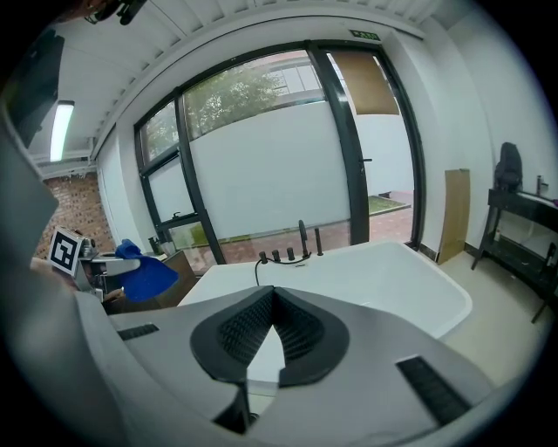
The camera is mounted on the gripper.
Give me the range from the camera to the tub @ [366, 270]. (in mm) 729 mm.
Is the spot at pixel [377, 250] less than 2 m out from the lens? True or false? True.
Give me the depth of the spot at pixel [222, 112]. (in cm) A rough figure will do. 103 cm.
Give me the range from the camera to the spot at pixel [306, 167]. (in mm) 1105 mm.
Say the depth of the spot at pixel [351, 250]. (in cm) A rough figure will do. 75 cm.
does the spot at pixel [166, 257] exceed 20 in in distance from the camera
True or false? True.
